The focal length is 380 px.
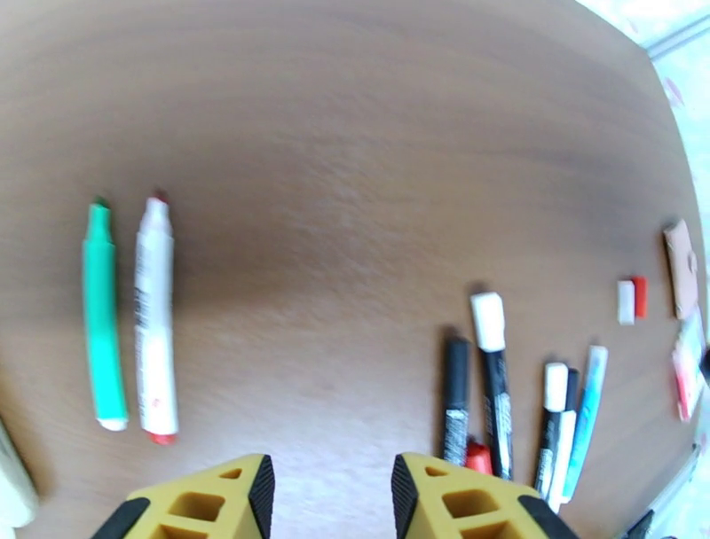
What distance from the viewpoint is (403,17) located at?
0.226m

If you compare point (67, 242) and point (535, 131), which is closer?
point (67, 242)

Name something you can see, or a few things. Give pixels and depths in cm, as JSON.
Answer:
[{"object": "green pen", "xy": [103, 320], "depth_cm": 16.1}, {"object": "white pen", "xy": [155, 324], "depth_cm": 16.6}]

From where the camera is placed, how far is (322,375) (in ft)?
0.645

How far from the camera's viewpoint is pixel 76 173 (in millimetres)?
171

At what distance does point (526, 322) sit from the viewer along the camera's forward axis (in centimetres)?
22.9

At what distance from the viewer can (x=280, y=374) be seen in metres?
0.192

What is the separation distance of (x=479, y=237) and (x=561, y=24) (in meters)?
0.315

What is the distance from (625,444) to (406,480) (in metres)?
0.354

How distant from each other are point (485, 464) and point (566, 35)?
42.9 centimetres

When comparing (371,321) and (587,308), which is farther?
(587,308)

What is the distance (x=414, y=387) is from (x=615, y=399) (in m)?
0.221

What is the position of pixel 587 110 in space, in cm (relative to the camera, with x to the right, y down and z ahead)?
(24.3, -16.5, 26.7)

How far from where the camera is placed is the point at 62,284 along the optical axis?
0.546ft

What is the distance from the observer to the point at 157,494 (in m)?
0.065

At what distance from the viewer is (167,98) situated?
0.186m

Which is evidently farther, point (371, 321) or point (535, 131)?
point (535, 131)

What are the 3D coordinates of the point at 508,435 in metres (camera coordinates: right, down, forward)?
(0.110, 0.099, 0.205)
